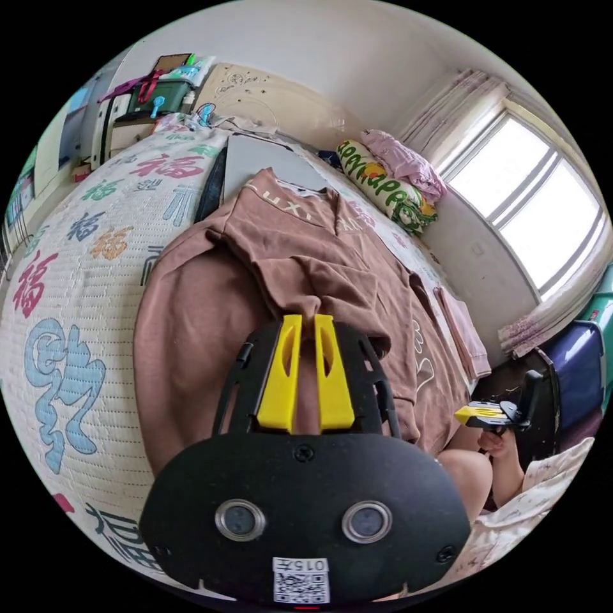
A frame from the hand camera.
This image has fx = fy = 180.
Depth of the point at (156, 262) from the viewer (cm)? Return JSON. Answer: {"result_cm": 18.6}
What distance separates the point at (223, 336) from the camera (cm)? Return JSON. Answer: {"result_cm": 22.3}
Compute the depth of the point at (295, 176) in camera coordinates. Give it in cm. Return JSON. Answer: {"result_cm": 72.4}
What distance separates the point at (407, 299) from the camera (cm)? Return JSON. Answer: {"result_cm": 50.9}
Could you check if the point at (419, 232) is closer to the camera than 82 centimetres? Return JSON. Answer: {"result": false}
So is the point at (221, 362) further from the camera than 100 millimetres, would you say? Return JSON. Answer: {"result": true}
